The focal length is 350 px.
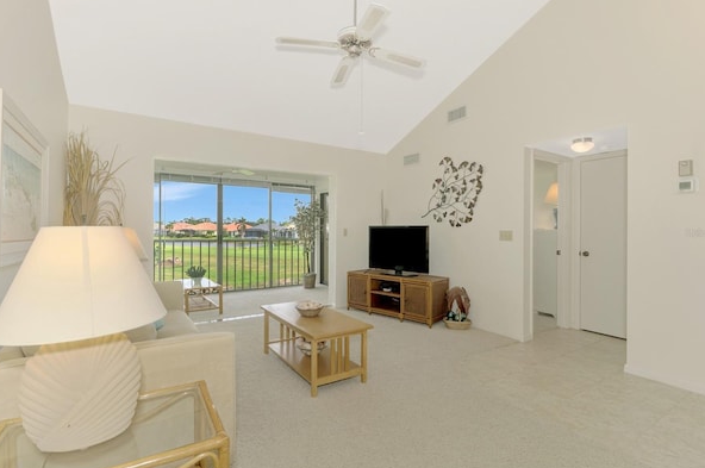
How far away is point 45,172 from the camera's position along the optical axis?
2.66 metres

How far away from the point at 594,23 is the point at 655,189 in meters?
1.65

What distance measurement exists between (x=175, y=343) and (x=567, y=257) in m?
4.57

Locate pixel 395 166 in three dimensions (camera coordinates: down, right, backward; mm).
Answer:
(-1105, 704, -5662)

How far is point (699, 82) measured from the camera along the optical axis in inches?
105

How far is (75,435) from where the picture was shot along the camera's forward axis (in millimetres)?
1145

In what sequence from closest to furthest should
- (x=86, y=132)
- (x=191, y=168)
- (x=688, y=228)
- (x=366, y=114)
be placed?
(x=688, y=228)
(x=86, y=132)
(x=366, y=114)
(x=191, y=168)

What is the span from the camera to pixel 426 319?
4.38m

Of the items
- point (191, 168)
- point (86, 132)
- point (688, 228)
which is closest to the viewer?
point (688, 228)

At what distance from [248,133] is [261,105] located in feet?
1.71

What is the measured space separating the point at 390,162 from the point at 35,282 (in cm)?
520

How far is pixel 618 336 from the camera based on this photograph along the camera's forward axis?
4000 mm

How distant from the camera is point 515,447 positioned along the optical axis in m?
2.00

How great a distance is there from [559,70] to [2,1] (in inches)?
171

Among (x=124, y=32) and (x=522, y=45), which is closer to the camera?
(x=124, y=32)

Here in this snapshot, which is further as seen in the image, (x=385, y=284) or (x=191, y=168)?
(x=191, y=168)

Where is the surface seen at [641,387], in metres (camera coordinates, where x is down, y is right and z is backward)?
(1.21, 2.27, -2.77)

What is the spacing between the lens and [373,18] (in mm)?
2129

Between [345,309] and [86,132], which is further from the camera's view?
[345,309]

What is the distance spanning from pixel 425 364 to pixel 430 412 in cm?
83

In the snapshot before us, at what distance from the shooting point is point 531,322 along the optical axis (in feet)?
13.0

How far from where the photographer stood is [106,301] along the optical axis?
3.40 feet

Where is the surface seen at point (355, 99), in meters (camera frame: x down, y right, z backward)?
(-1.76, 0.04, -4.55)
